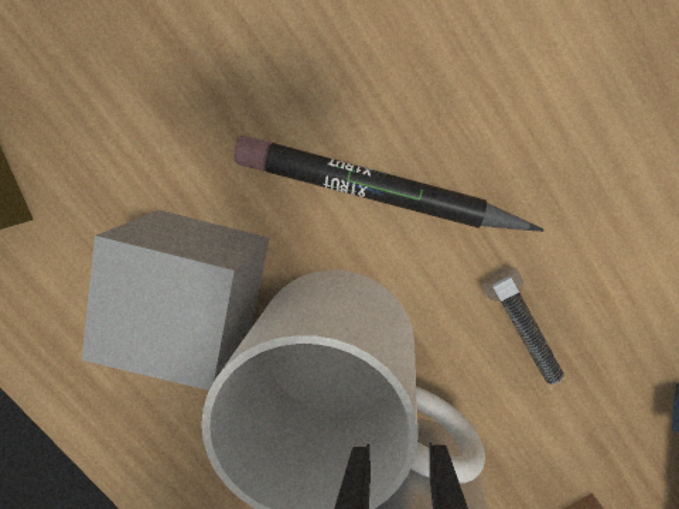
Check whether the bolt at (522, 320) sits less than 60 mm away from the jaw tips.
No
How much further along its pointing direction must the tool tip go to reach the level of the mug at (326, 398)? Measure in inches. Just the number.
4
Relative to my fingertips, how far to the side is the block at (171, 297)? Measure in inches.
left: 3
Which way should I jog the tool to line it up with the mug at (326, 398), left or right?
left
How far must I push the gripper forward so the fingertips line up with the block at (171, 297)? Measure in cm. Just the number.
5
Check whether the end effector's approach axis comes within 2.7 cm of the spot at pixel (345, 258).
No
